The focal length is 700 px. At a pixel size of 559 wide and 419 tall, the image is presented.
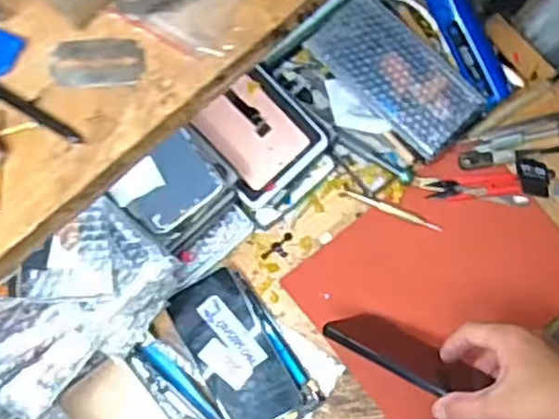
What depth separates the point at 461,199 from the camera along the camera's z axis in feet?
2.278

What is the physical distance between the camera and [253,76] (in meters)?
0.719

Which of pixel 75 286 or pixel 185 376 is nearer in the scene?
pixel 75 286

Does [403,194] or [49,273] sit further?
[403,194]

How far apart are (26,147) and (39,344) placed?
1.000 ft

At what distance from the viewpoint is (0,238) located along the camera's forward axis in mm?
340

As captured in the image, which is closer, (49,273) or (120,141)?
(120,141)

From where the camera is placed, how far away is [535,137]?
0.695m

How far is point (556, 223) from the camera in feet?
2.216

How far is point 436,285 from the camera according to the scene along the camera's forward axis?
70.5cm

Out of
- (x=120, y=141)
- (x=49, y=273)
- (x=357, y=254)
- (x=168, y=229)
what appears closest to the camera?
(x=120, y=141)

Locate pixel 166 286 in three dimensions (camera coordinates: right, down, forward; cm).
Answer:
(-10.0, 7.3, 66.6)

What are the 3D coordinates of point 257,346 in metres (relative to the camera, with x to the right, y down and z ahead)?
(-0.020, 0.134, 0.685)

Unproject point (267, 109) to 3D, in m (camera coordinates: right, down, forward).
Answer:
(-0.008, -0.094, 0.701)

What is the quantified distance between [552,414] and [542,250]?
245mm

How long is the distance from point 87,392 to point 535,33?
629 millimetres

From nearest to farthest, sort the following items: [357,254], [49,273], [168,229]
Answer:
[49,273], [168,229], [357,254]

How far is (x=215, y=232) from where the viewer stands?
71.3cm

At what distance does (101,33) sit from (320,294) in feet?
1.336

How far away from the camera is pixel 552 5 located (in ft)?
2.647

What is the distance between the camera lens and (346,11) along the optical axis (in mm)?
713

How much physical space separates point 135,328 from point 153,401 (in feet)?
0.268

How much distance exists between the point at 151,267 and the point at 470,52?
36.1 centimetres
